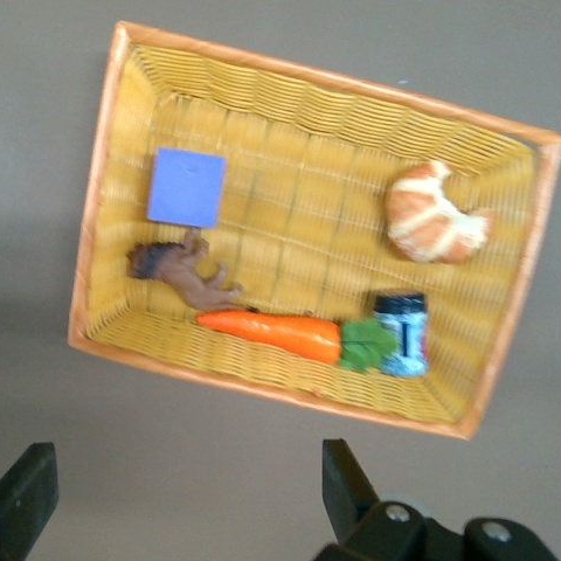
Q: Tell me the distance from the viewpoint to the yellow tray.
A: 16.6 inches
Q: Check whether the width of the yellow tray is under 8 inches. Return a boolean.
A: False
